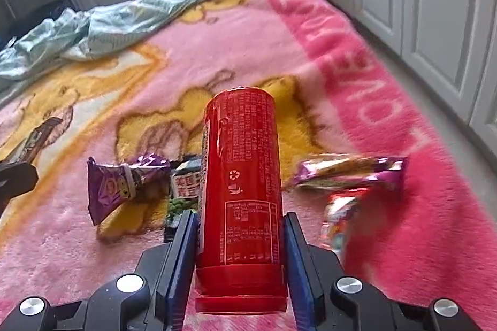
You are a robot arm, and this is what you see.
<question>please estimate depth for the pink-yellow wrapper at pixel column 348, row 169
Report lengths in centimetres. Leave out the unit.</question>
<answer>22.7</answer>
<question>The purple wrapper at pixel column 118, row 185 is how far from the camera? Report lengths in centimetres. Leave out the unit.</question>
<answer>25.9</answer>
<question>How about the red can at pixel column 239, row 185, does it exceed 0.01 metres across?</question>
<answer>Yep.</answer>
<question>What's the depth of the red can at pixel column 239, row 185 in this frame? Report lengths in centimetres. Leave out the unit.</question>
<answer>11.5</answer>
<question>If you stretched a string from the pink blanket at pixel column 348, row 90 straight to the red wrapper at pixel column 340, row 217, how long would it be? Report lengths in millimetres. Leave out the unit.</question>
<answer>158</answer>
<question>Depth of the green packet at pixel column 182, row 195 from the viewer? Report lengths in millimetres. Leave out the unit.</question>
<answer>245</answer>
